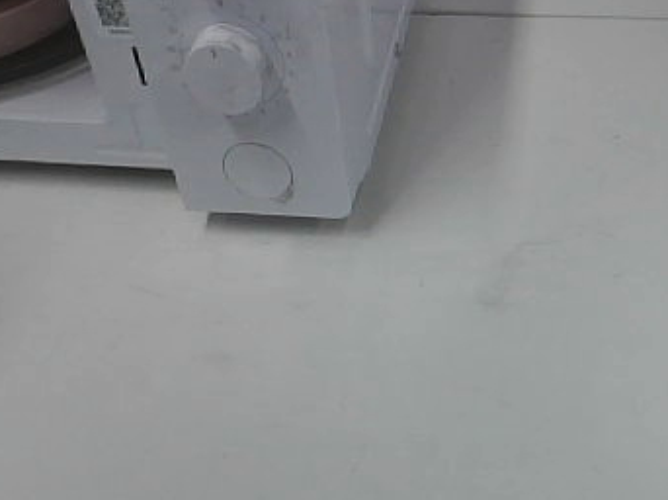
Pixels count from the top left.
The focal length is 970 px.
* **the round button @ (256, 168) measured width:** 0.036 meters
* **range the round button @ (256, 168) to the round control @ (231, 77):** 0.066 meters
